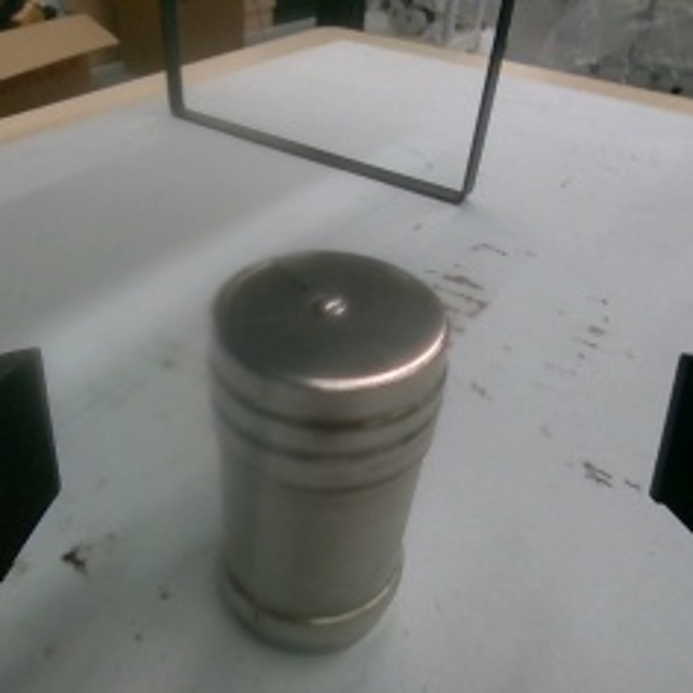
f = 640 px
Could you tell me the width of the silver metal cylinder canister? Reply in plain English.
About 0.035 m.
